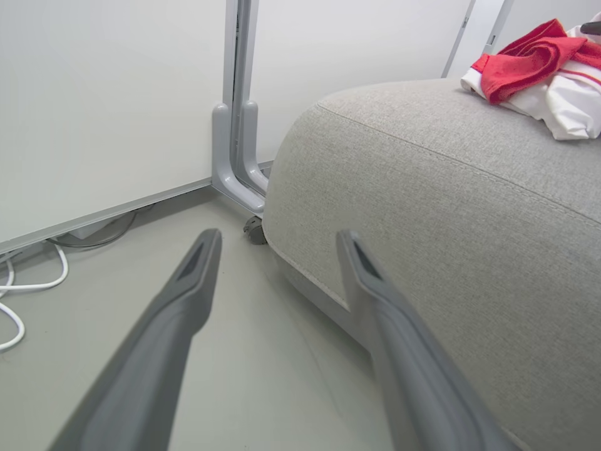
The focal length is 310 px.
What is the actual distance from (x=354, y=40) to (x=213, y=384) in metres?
0.845

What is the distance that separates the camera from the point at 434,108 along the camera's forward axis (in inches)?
13.35

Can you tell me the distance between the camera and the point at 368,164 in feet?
1.056

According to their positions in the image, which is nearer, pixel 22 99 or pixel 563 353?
pixel 563 353

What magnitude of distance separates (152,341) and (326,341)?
1.535ft

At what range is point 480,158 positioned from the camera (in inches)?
10.88

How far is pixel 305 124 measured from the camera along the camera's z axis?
0.384 m

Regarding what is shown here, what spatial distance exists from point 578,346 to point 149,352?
309 mm

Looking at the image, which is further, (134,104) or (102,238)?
(102,238)

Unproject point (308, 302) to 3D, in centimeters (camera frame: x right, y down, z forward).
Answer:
(1.4, 13.7, 55.3)

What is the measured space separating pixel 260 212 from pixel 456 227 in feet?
1.413

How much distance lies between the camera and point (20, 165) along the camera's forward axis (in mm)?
405

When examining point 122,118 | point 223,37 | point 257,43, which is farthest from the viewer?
point 257,43

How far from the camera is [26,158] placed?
16.00 inches

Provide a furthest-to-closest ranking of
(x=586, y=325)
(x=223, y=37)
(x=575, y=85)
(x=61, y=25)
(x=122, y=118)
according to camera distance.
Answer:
(x=223, y=37)
(x=122, y=118)
(x=61, y=25)
(x=575, y=85)
(x=586, y=325)

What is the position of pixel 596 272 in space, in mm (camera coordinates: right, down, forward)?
(217, 35, 222)

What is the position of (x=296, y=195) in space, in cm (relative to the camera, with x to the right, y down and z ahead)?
(-0.5, -3.9, 39.6)

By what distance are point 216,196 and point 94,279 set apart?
33.8 centimetres

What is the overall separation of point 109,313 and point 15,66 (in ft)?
1.188

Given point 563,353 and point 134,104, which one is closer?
point 563,353

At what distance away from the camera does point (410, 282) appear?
0.319m

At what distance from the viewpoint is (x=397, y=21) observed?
2.899 feet

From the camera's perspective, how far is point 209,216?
0.699m
